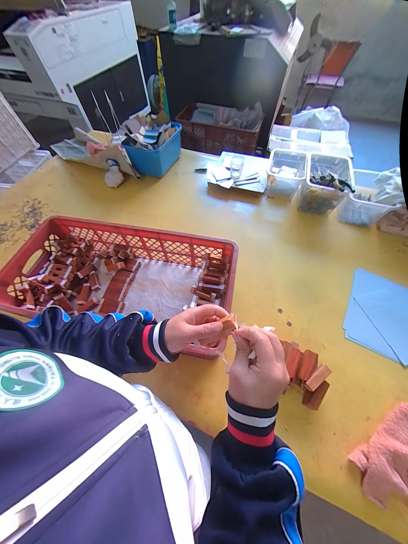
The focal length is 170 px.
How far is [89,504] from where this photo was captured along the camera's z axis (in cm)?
13.0

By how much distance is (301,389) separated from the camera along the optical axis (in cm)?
50.1

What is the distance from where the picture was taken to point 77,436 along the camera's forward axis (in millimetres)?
154

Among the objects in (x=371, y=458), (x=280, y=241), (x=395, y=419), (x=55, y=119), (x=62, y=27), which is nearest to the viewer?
(x=371, y=458)

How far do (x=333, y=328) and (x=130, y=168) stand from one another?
112.3 centimetres

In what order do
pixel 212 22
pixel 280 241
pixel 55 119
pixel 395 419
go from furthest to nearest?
pixel 55 119, pixel 212 22, pixel 280 241, pixel 395 419

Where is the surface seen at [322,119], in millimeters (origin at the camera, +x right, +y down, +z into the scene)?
(1097, -1413, 1613)

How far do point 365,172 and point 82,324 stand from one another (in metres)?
1.176

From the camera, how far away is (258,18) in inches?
54.37

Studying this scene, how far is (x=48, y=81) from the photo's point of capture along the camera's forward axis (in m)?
1.397

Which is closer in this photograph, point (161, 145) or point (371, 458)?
point (371, 458)

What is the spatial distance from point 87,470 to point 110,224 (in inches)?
22.15

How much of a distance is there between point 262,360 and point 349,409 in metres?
0.493

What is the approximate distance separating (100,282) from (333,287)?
87.2 cm

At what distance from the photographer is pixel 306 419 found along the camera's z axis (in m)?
0.456

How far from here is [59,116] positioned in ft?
5.693

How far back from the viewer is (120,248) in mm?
641

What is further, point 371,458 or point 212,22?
point 212,22

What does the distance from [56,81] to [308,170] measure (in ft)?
6.811

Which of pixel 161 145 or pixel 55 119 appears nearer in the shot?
pixel 161 145

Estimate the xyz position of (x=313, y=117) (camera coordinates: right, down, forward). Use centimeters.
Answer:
(102.3, -143.8, 162.4)

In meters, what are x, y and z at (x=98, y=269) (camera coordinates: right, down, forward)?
(-0.403, -0.009, 0.664)

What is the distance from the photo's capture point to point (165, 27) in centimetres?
121.1
